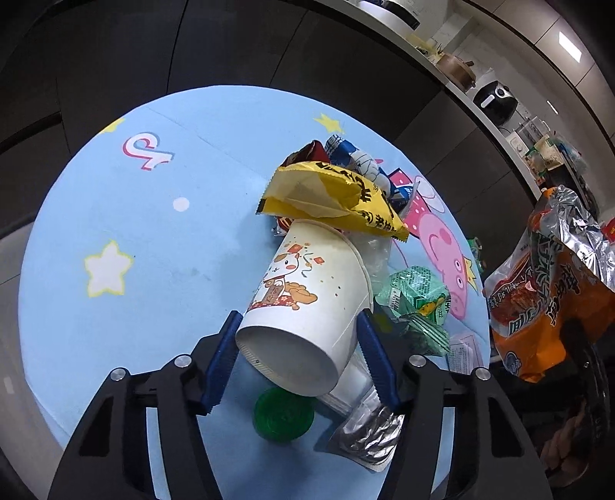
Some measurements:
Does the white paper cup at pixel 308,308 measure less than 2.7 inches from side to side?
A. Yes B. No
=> A
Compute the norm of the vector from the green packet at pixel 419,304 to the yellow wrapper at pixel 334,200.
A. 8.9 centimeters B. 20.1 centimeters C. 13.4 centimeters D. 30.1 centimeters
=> A
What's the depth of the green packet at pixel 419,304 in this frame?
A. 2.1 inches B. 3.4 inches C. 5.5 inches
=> C
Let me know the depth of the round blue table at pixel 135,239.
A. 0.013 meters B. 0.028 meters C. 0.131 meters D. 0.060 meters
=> C
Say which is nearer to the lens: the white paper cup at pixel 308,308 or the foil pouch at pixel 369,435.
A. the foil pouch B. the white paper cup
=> B
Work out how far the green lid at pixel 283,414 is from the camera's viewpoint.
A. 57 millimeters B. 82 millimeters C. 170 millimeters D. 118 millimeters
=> D
